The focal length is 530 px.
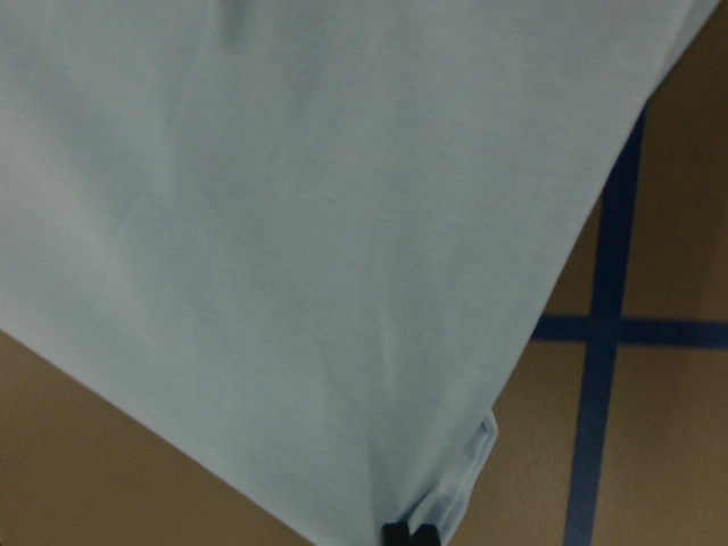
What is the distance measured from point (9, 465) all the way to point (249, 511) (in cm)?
11.3

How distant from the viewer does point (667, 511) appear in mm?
193

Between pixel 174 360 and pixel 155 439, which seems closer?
pixel 174 360

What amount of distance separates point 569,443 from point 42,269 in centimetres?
21.2

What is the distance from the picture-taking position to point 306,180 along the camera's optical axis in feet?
0.59

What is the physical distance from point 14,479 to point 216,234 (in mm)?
158

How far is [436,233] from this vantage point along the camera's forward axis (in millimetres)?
173

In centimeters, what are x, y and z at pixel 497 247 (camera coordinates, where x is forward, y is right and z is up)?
(17.2, 4.3, 0.8)

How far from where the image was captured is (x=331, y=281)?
18.2cm

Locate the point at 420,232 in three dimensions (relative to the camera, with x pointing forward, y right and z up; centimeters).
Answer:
(17.4, 1.8, 1.3)

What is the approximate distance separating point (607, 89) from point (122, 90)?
0.536 ft

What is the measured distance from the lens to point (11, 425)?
22.9cm

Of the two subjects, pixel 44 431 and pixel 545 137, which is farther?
pixel 44 431

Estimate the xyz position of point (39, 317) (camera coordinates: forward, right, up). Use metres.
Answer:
(0.210, -0.131, -0.019)

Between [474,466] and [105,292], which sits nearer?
[474,466]

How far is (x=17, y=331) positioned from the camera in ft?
0.70

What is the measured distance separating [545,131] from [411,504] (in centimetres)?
12.6

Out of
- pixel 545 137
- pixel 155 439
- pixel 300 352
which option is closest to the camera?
pixel 545 137

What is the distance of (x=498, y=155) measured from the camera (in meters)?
0.17

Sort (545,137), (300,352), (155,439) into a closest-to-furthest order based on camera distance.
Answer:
(545,137), (300,352), (155,439)

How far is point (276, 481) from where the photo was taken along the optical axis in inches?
7.60

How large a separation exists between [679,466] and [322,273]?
0.15 metres

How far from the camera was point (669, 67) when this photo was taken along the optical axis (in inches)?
6.23
